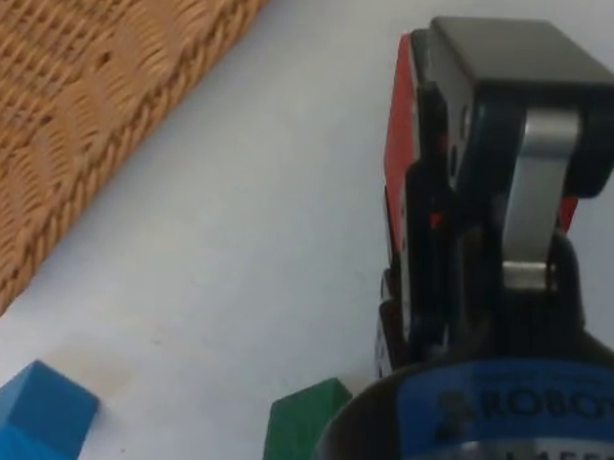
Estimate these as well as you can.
Give the 3D distance separating the basket seen at column 51, row 84 and the blue block seen at column 32, row 426. No need to be exact.
8 inches.
Give the 3D distance separating the surface at column 329, row 92 and the surface at column 19, row 203. No need to be exact.
6 inches.
Give the 3D distance separating the surface at column 295, row 153 and the surface at column 167, row 428. No need to be exact.
9 inches.
